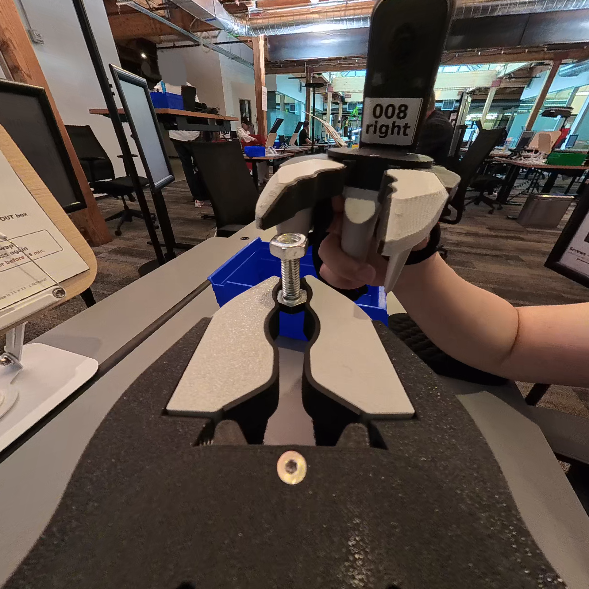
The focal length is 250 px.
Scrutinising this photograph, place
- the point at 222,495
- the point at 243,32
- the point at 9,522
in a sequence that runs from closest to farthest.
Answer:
the point at 222,495 → the point at 9,522 → the point at 243,32

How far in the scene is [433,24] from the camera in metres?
0.137

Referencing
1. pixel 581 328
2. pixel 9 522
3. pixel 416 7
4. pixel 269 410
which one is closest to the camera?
pixel 269 410

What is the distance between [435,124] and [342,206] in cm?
188.3

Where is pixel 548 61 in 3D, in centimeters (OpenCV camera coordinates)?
(507.7, -464.8, 493.6)

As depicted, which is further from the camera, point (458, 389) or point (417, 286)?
point (458, 389)

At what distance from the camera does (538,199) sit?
10.364ft

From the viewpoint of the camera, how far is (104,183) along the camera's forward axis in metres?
2.718

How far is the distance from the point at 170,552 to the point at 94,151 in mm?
3778

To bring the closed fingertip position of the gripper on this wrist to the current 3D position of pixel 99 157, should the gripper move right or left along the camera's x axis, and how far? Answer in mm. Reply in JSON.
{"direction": "left", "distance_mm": 2137}

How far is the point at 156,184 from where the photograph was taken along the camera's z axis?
0.822 m

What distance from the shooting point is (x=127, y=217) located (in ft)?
9.942

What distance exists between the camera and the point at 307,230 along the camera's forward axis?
6.50 inches

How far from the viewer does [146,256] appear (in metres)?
2.421

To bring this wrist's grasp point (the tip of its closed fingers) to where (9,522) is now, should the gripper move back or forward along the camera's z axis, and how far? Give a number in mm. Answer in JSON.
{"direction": "forward", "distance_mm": 78}

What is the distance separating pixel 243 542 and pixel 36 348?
541 mm

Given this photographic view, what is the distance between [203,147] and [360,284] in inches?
54.60

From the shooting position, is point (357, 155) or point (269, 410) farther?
point (357, 155)

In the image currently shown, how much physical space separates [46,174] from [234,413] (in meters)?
0.996

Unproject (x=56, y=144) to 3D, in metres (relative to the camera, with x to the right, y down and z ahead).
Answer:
(-0.681, -0.431, 0.708)

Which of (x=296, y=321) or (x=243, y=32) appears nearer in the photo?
(x=296, y=321)

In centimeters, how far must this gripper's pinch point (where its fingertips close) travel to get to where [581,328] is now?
33.5

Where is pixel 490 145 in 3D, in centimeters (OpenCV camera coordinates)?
(135.7, -103.4, 171.2)

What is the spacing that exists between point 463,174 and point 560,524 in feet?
7.412

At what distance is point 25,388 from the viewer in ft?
1.093

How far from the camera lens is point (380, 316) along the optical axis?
0.345m

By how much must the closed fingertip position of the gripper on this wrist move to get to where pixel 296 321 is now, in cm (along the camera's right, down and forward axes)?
(0.4, 5.3, 25.9)
